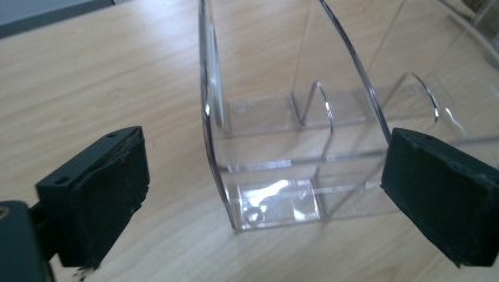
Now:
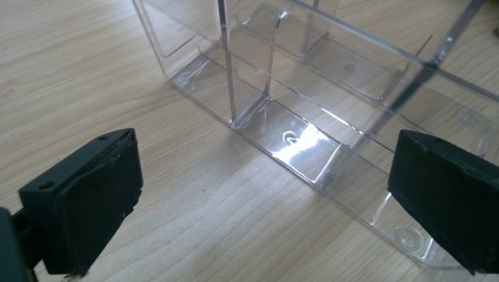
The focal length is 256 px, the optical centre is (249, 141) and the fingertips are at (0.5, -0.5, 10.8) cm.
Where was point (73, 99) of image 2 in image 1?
[159, 102]
